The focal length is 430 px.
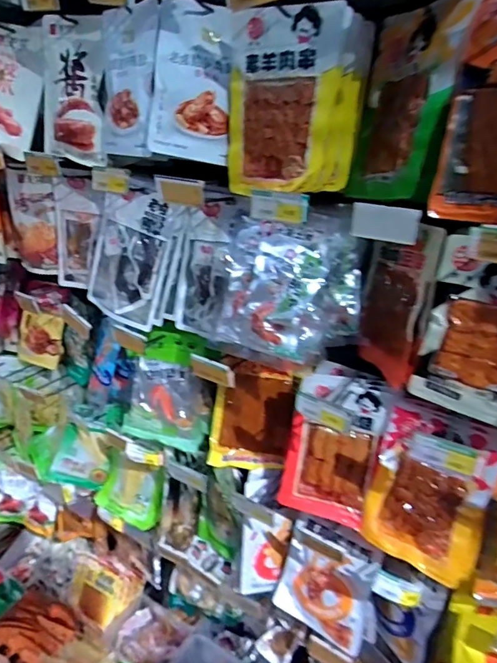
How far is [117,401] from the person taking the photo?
110.2 cm

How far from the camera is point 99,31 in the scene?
75.9 centimetres

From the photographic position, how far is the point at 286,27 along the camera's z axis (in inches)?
23.28

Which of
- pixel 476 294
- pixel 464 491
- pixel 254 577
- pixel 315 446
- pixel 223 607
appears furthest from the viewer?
pixel 223 607

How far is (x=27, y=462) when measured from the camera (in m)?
1.257

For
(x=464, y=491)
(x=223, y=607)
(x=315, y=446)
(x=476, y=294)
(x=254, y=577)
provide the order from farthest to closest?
(x=223, y=607), (x=254, y=577), (x=315, y=446), (x=464, y=491), (x=476, y=294)

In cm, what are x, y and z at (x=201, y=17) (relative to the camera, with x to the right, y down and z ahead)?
(-7.1, -47.9, 65.4)

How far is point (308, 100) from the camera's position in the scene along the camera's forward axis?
59.7 centimetres

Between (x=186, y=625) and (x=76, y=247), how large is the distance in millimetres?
1093

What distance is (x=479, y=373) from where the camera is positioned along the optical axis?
0.616 meters

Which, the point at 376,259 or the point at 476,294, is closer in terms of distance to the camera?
the point at 476,294

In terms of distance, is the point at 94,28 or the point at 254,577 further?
the point at 254,577

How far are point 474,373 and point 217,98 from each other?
22.51 inches

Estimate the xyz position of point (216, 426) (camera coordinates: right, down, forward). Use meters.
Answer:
(-0.072, 0.213, 0.974)

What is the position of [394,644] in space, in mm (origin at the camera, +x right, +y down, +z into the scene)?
(278, 596, 839)

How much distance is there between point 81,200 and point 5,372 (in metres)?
0.608

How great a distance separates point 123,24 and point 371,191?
49.9 centimetres

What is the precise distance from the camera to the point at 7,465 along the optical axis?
1287mm

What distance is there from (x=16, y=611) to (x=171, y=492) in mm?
695

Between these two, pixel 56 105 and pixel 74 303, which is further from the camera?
pixel 74 303

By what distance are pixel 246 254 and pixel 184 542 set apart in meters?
0.743

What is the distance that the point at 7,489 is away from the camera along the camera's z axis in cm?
131.9

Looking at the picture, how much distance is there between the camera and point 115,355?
99.2cm
